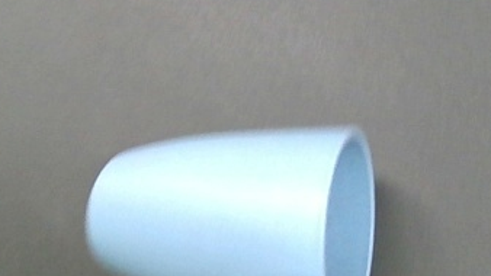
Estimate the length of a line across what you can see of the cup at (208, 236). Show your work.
Physical size ≈ 12.3 cm
Endpoints: (87, 236), (372, 236)
Size in pixels = 372 − 87 = 285 px
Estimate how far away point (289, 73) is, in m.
0.27
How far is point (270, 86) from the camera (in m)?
0.28
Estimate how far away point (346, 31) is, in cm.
26.9
